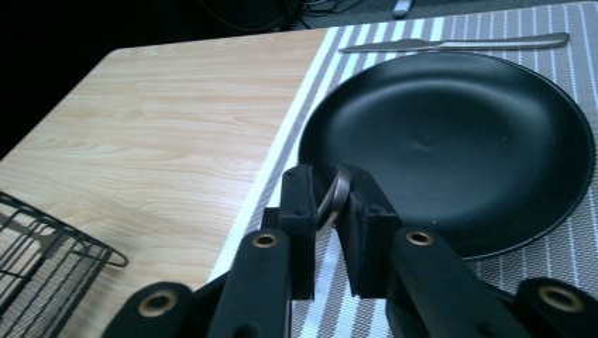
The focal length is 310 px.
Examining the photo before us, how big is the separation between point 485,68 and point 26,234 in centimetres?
40.4

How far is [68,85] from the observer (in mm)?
1278

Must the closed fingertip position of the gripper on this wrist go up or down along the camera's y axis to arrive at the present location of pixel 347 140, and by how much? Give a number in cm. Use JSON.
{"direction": "up", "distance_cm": 3.4}

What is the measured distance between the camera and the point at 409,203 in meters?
0.24

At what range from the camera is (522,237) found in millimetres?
183

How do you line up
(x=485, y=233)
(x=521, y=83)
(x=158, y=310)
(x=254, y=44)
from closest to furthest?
(x=158, y=310) < (x=485, y=233) < (x=521, y=83) < (x=254, y=44)

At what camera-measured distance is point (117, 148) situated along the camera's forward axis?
421mm

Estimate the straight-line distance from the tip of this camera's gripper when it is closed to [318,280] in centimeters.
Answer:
14.4

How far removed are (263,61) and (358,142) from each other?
0.23m

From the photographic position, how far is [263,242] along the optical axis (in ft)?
0.23

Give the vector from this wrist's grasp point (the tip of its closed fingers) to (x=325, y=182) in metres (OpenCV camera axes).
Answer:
(0.013, 0.005, 0.146)

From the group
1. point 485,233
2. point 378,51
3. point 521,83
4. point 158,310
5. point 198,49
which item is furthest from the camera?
point 198,49

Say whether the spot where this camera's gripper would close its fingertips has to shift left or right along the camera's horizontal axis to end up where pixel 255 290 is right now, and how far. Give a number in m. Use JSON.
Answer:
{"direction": "left", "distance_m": 0.016}

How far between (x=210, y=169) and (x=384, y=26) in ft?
0.93

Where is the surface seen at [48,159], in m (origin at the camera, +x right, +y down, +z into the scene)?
(-0.377, -0.014, 0.459)

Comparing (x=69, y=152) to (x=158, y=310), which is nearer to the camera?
(x=158, y=310)

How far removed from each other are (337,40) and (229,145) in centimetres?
20.5

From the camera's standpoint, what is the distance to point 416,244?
0.219 ft

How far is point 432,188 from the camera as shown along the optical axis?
0.782 ft

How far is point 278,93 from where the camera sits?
15.02 inches

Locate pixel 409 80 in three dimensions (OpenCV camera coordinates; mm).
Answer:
(109, -87, 301)

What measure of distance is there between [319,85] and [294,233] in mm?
316

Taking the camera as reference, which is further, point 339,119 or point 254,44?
point 254,44

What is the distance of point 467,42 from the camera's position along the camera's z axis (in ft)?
1.06

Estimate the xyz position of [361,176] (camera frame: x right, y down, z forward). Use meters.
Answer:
(0.020, 0.002, 0.096)

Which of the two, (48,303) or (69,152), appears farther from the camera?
(69,152)

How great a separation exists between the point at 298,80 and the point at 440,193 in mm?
227
